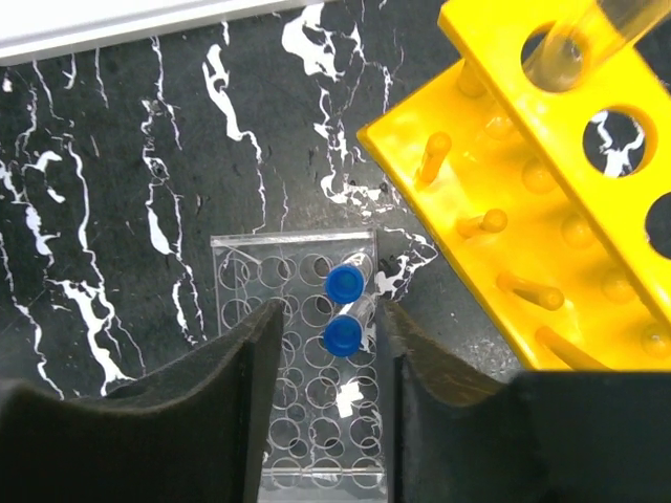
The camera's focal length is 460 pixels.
(1) After a forward step of 80 millimeters, would the gripper's fingertips sit beyond the yellow tube rack at <594, 304>? Write 1 for yes and 0 for no.
Solution: 1
(2) Could you check whether the yellow tube rack at <594, 304> is right or left of the gripper in this image?
Solution: right
(3) In the wrist camera image, does the blue-capped test tube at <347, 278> need to be moved right or left to be at the yellow tube rack at <594, 304>?
Solution: right
